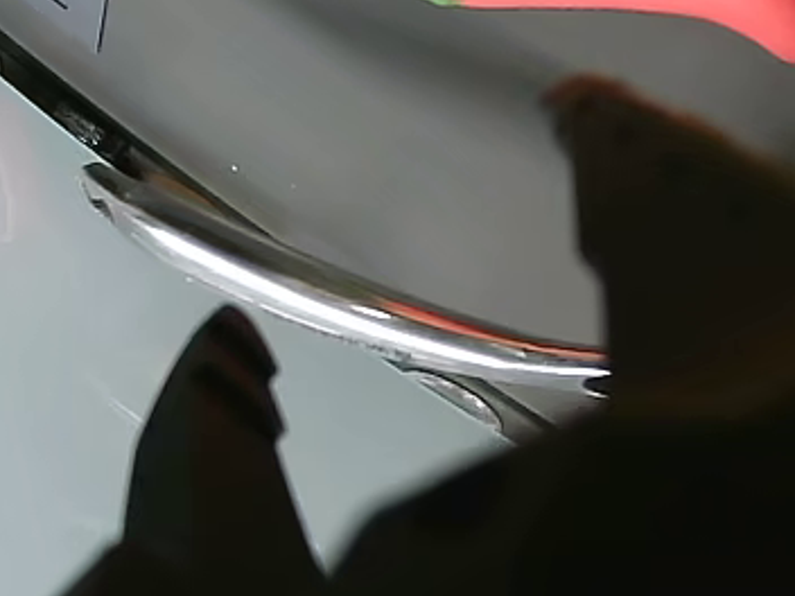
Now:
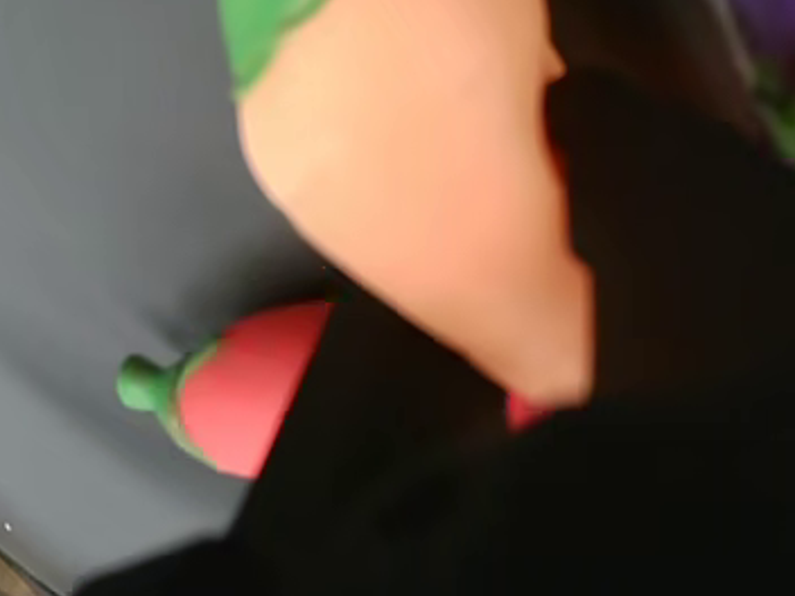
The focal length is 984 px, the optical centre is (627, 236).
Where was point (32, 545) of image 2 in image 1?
[257, 180]
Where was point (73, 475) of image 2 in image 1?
[309, 87]
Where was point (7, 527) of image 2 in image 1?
[233, 168]
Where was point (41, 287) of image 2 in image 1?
out of view
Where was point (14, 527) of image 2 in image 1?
[243, 164]
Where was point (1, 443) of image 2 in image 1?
[246, 74]
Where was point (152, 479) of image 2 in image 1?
[380, 72]
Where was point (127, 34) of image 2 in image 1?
out of view
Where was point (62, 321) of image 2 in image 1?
out of view
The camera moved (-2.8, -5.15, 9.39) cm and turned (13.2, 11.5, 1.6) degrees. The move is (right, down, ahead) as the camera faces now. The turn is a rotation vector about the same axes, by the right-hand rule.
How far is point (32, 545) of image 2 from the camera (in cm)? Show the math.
In image 1: (257, 180)
Lens distortion: too large to triangulate
Depth by eye ≈ 34.3 cm
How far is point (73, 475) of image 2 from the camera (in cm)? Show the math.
In image 1: (309, 87)
Lens distortion: too large to triangulate
Depth by eye ≈ 28.2 cm
